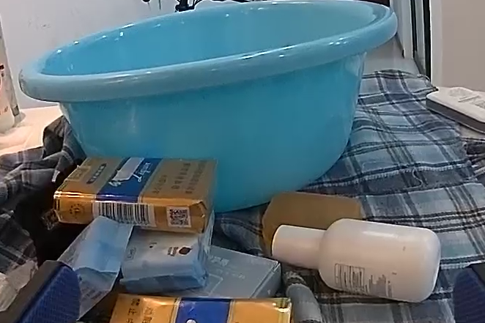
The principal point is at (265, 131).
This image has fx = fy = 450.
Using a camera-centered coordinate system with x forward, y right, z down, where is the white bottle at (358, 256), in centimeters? 21.4, 4.5, 6.0
